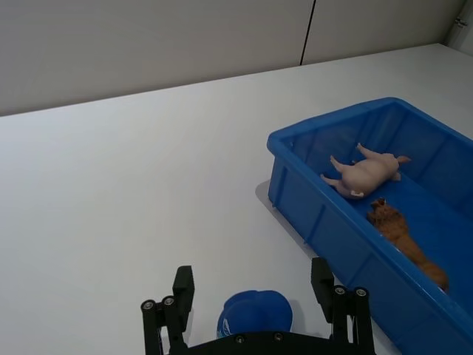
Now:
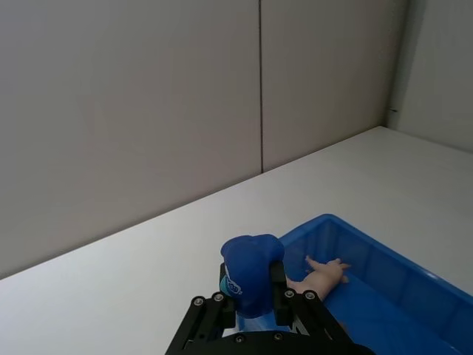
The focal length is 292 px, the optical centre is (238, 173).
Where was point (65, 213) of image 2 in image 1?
[70, 53]
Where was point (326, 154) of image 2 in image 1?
[375, 60]
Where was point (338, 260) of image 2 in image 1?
[393, 155]
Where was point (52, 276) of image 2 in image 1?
[53, 123]
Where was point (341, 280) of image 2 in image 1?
[394, 176]
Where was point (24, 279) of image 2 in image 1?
[19, 121]
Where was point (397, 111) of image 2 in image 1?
[466, 25]
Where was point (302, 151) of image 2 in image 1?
[349, 51]
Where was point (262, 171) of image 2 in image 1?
[301, 63]
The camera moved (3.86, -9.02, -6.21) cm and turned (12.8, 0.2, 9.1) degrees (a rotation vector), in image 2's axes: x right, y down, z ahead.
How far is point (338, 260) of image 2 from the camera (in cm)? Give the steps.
Match in image 1: (393, 155)
Lens distortion: small
Without the rotation = (393, 155) rotated by (-12.8, -0.2, -9.1) degrees = (392, 196)
Parallax in y = 196 - 260 = -64 px
Pixels from centre = 196 - 173 = 23 px
Depth = (focal length · move down - pixels from centre · move ahead) / parallax = (292 · (-9.02) - 23 · (-6.21)) / (-64) = (-2633.84 - (-142.83)) / (-64) = -2491.01 / (-64) = 38.9 cm
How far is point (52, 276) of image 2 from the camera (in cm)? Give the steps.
Match in image 1: (53, 123)
Lens distortion: small
Without the rotation = (53, 123) rotated by (-12.8, -0.2, -9.1) degrees = (52, 218)
Parallax in y = 218 - 276 = -58 px
Pixels from centre = 218 - 173 = 45 px
Depth = (focal length · move down - pixels from centre · move ahead) / parallax = (292 · (-9.02) - 45 · (-6.21)) / (-58) = (-2633.84 - (-279.45)) / (-58) = -2354.39 / (-58) = 40.6 cm
